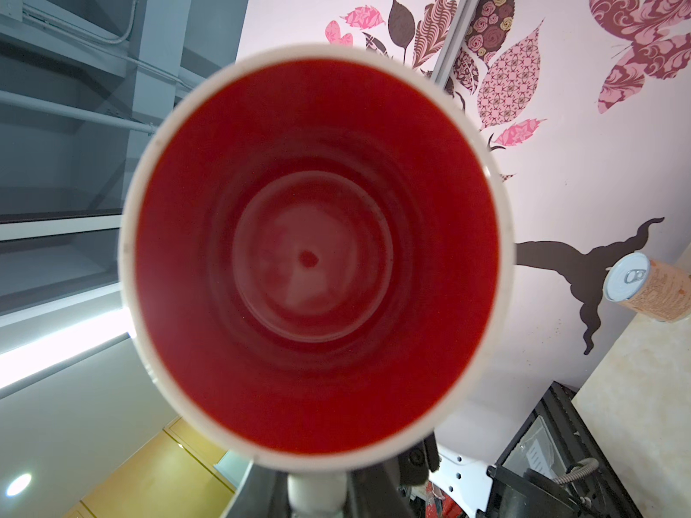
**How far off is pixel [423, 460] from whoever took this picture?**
164 millimeters

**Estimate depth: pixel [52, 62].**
1638 millimeters

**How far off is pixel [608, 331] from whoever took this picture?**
592 millimeters

